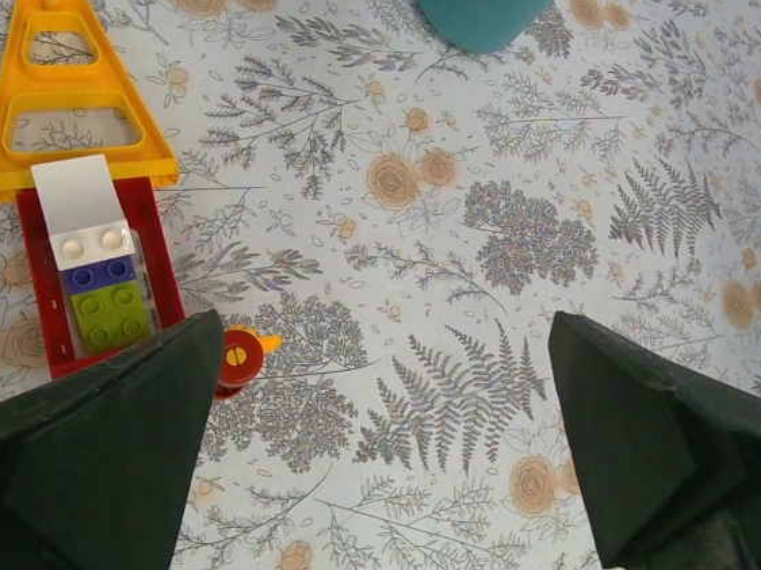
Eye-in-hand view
Operator: If the gripper were to line up with the toy at (34, 85), would it shift left or right?
Robot: Left.
Operator: would 10 cm of forward travel leave the gripper short of the toy at (34, 85)
Write 1 for yes and 0 for no.
Robot: 1
